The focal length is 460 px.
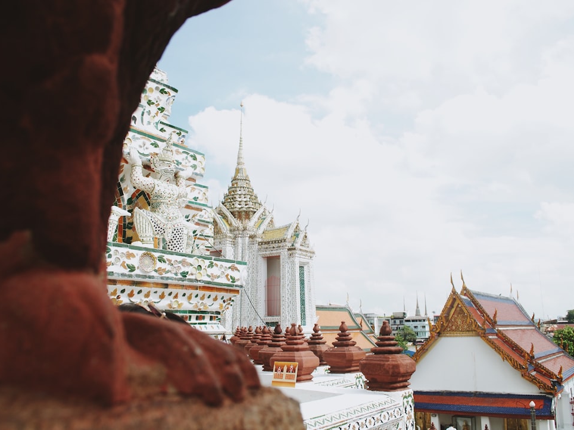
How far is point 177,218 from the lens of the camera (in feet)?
20.7

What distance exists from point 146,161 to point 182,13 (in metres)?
5.86

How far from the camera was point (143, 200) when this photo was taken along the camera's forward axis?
6795 mm

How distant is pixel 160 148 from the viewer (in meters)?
6.83

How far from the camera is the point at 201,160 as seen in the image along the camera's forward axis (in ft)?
24.9

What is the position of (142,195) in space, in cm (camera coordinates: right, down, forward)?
(-212, -29, 676)

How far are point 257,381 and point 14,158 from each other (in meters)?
0.67

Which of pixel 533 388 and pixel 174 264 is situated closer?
pixel 174 264

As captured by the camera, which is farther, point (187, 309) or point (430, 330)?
point (430, 330)

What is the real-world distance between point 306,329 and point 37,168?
17.3m

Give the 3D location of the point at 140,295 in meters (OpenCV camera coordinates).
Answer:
(-1.69, 0.93, 5.36)

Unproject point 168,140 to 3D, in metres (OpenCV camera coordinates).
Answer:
(-1.68, -1.06, 6.56)

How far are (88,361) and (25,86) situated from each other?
1.52 ft

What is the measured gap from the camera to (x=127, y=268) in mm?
5089

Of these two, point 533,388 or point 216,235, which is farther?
point 216,235

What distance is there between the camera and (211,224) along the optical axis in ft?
25.9

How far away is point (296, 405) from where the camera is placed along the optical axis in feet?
3.55

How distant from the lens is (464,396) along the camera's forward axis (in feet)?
28.0

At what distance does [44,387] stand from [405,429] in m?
4.05

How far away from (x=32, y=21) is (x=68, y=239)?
36 centimetres

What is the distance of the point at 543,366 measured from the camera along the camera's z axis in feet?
28.2

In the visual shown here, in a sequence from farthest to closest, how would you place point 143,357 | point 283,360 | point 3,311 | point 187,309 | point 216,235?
point 216,235, point 187,309, point 283,360, point 143,357, point 3,311

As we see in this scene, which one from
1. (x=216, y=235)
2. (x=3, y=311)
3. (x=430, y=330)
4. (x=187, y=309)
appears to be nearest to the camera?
(x=3, y=311)
